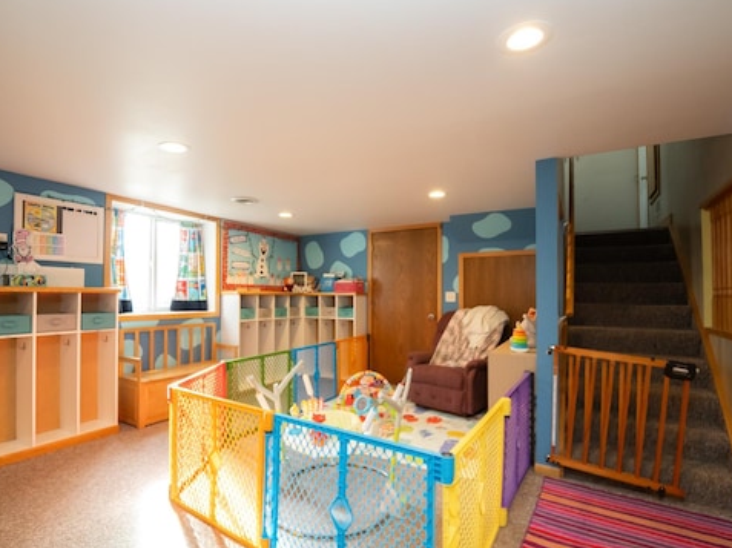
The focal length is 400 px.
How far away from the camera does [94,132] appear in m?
2.27

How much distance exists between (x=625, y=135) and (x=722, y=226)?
1.07 metres

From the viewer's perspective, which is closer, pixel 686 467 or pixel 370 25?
pixel 370 25

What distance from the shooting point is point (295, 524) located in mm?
2055

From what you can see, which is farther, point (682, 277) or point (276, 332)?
point (276, 332)

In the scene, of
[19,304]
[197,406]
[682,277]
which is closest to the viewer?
[197,406]

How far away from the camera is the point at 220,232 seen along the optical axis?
4867 millimetres

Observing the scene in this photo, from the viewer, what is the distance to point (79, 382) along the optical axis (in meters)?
3.16

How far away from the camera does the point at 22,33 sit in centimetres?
139

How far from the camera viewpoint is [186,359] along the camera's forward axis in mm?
4382

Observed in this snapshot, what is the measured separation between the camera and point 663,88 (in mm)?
1887

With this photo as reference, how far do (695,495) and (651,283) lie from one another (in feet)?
6.69

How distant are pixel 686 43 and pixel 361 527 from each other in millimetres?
2476

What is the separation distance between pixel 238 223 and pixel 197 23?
3.92 meters

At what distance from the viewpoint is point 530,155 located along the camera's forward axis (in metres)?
2.82

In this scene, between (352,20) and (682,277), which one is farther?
(682,277)

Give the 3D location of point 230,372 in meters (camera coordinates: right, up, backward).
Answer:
(-1.07, -0.77, -3.06)

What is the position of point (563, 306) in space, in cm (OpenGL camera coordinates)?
(166, -27, -341)

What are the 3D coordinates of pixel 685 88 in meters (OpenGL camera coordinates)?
(1.45, 0.85, -1.89)

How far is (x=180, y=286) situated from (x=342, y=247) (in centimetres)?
230

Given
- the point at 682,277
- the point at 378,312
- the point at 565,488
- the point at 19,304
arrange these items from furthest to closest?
the point at 378,312, the point at 682,277, the point at 19,304, the point at 565,488

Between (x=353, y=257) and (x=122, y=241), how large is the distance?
292 centimetres

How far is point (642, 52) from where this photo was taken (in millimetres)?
1593
